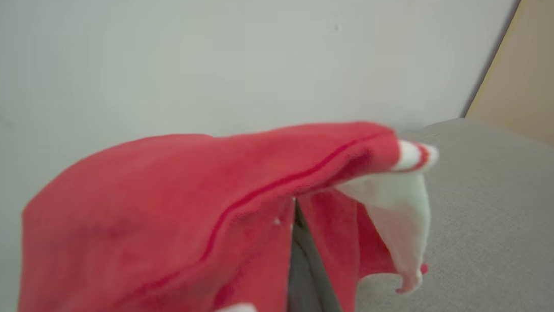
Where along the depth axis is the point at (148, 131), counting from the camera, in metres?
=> I'd estimate 0.382 m.
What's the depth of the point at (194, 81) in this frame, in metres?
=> About 0.383 m.
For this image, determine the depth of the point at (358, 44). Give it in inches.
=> Roughly 19.8 in from the viewpoint.
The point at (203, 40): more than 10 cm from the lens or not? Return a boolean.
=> True
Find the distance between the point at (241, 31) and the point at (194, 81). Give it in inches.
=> Just about 4.1 in.
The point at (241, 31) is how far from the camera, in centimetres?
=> Around 38.2 cm.
